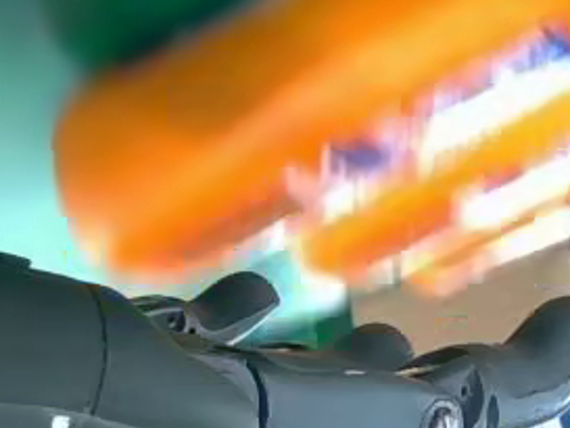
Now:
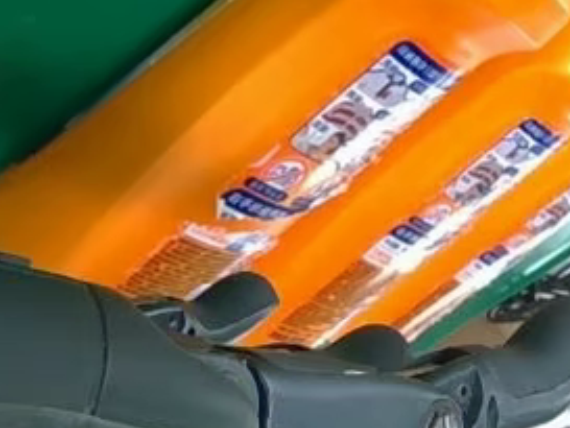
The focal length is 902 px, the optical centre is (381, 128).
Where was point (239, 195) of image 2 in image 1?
[342, 154]
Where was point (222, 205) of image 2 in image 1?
[325, 159]
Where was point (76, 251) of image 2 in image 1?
[168, 177]
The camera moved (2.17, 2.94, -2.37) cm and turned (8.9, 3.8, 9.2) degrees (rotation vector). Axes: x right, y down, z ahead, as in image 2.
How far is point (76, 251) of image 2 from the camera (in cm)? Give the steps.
Same point in image 1: (168, 177)
Lens distortion: small
Corrected for the turn = (168, 177) rotated by (-8.9, -3.8, -9.2) degrees = (121, 362)
Disparity in y = 362 − 251 = 111 px
Pixels from centre = 362 − 128 = 234 px
Depth = (focal length × move down − pixels from centre × move ahead) ÷ disparity = (902 × 2.94 − 234 × (-2.37)) ÷ 111 = (2651.88 − (-554.58)) ÷ 111 = 3206.46 ÷ 111 = 28.9 cm
